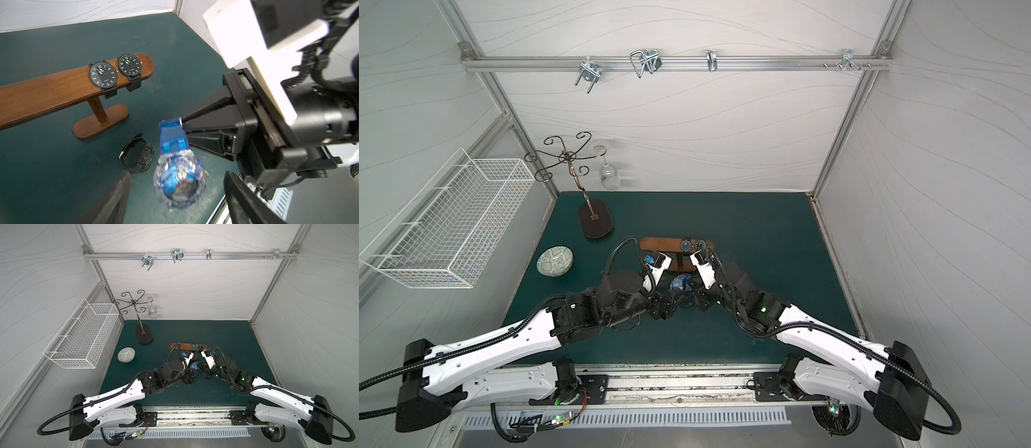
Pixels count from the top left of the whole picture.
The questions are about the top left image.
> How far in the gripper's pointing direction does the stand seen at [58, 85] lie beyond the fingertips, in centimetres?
About 11.0 cm
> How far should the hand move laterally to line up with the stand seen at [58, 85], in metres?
Left by 0.168 m
